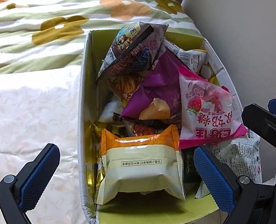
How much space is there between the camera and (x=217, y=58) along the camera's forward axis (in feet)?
0.957

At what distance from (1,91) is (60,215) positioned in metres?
0.324

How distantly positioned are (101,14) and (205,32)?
2.468 feet

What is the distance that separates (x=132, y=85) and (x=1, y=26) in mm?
949

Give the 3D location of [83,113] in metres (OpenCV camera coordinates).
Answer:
(-0.070, 0.002, 0.195)

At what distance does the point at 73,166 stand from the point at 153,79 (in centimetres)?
21.5

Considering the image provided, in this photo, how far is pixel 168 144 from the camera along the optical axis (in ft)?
0.630

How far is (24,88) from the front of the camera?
31.3 centimetres

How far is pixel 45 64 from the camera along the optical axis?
1.781ft

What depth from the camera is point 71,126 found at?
0.304 m

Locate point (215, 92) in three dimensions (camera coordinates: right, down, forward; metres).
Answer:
(0.107, -0.025, 0.199)

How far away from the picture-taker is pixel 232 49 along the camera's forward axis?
2.637 ft

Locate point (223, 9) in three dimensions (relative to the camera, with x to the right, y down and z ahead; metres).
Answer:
(0.590, -0.666, 0.788)

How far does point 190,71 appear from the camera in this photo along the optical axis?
0.214 m

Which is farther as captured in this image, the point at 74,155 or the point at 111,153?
the point at 74,155

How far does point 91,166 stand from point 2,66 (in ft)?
2.242

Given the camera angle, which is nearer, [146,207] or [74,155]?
[146,207]

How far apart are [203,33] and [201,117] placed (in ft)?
3.611

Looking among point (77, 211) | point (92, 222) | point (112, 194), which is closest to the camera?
point (92, 222)

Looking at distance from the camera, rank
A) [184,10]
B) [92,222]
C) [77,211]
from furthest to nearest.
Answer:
[184,10]
[77,211]
[92,222]

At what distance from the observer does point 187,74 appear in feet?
0.691

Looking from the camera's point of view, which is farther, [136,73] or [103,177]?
[136,73]

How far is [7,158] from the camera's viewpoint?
23.8 centimetres
